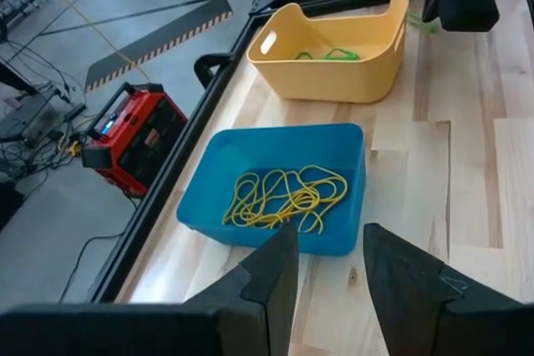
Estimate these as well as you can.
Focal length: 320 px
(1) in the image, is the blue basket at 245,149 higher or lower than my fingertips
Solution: higher
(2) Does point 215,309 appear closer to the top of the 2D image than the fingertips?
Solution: no
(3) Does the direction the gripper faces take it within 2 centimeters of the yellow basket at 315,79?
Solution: no
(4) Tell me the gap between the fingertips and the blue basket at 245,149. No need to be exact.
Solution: 31 centimeters
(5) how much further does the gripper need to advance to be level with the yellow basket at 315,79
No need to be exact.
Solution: 33 centimeters
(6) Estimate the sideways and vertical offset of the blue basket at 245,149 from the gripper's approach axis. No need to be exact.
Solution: 8 centimeters left, then 4 centimeters down
